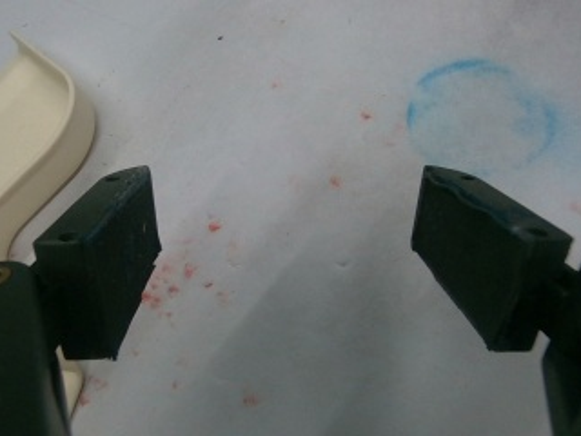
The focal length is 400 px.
Of the surface at 227,131 and the surface at 371,293, which has the smaller depth?
A) the surface at 371,293 B) the surface at 227,131
A) the surface at 371,293

Of the surface at 576,284 and the surface at 33,213, which has the smaller depth?
A) the surface at 576,284 B) the surface at 33,213
A) the surface at 576,284

Of the surface at 433,266 and the surface at 275,99, which has the smaller depth?
A) the surface at 433,266 B) the surface at 275,99
A) the surface at 433,266

Estimate the camera's range to the surface at 385,84.
A) 252 mm B) 152 mm
B) 152 mm

How far off is the surface at 227,131 from the surface at 33,213?
A) 88 mm B) 41 mm C) 189 mm D) 19 mm
A) 88 mm

Can you measure the surface at 576,284 to the surface at 385,84?
A) 101 mm B) 24 mm C) 207 mm D) 50 mm
A) 101 mm

